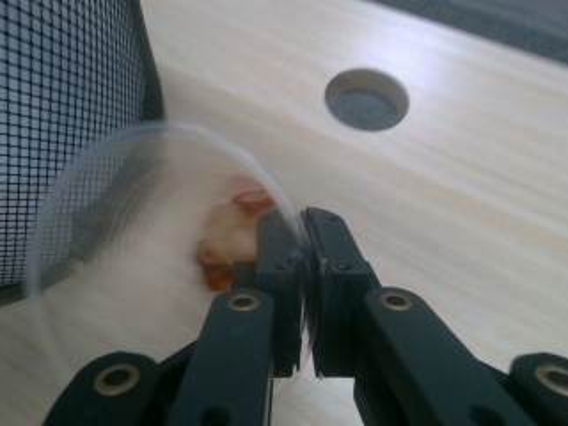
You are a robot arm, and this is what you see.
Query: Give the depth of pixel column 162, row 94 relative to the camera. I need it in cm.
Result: 20.7 centimetres
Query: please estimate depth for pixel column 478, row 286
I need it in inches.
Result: 7.3 inches
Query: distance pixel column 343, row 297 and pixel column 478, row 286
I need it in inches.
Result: 5.3 inches
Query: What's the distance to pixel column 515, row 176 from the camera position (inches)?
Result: 8.4 inches
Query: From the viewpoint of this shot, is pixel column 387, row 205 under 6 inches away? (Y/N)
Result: N
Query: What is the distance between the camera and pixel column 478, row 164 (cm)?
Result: 21.6 centimetres
